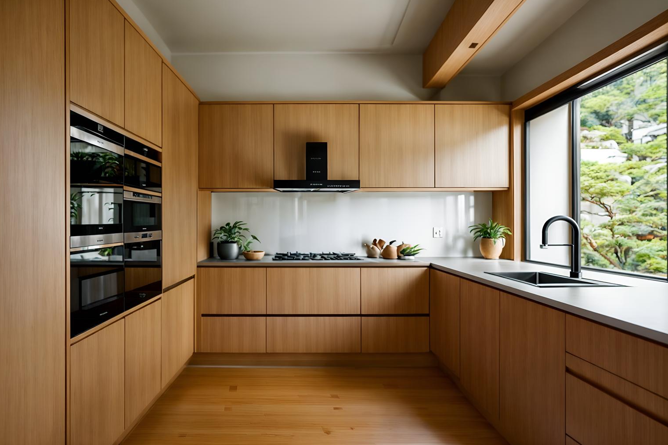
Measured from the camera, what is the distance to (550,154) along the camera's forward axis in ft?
9.45

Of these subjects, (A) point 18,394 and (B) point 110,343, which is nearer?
(A) point 18,394

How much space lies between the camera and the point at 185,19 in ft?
9.12

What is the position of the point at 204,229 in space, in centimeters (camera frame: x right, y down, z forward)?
(-116, 6, 321)

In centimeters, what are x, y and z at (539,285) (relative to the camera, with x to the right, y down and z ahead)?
(102, 31, 178)

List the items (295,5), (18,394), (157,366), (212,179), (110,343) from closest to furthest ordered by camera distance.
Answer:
(18,394)
(110,343)
(157,366)
(295,5)
(212,179)

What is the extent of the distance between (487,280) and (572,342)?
2.16 feet

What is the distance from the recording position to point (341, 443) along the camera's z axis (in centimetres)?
192

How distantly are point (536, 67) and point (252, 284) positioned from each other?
116 inches

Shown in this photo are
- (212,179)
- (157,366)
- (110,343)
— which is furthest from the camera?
(212,179)

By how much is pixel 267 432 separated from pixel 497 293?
1.49 metres

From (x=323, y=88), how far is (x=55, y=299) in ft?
9.04

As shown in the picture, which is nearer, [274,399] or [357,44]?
[274,399]

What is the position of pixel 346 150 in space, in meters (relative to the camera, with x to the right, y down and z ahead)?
(0.11, -0.63, 3.10)

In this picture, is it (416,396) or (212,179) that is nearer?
(416,396)

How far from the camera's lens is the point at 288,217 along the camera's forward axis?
342cm

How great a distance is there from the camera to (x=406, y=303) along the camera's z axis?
2.94m

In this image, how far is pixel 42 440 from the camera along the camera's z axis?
4.04ft

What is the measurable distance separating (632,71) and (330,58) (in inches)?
90.6

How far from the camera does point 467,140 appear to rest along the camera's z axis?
3.14 m

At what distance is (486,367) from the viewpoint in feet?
6.74

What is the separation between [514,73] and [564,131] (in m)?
0.88

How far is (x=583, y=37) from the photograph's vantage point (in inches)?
94.3
